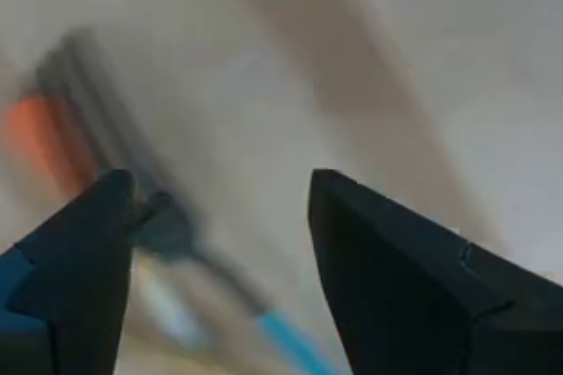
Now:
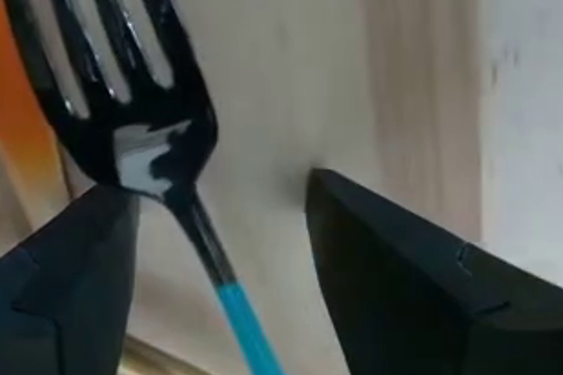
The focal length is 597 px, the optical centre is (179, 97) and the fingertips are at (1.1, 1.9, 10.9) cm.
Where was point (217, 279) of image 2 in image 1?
[256, 308]
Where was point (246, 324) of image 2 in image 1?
[301, 344]
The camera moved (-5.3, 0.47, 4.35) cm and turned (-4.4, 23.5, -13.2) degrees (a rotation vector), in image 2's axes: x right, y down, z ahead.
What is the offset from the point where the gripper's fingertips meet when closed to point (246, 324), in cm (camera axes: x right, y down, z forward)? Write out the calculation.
Match in image 1: (301, 344)
Lens distortion: small
With the camera's turn undone = (301, 344) rotated by (4.4, -23.5, 13.2) degrees = (0, 289)
Shift in x = 0 − 246 = -246 px
Pixels from centre = 0 − 179 = -179 px
Depth = (focal length × move right − pixels from centre × move ahead) / shift = (597 × (-5.3) − (-179) × 4.35) / (-246) = (-3164.1 − (-778.65)) / (-246) = -2385.45 / (-246) = 9.7 cm
Right of the camera = (x − centre x) × depth / focal length = (246 − 179) × 9.7 / 597 = 1.1 cm
Down from the camera = (y − centre y) × depth / focal length = (324 − 97) × 9.7 / 597 = 3.7 cm
From the fingertips = (right, down, depth) − fingertips = (1.1, 3.7, 9.7) − (1.1, 1.9, 10.9) = (0.0, 1.8, -1.2) cm
If I closed now, would that point be between the fingertips? maybe
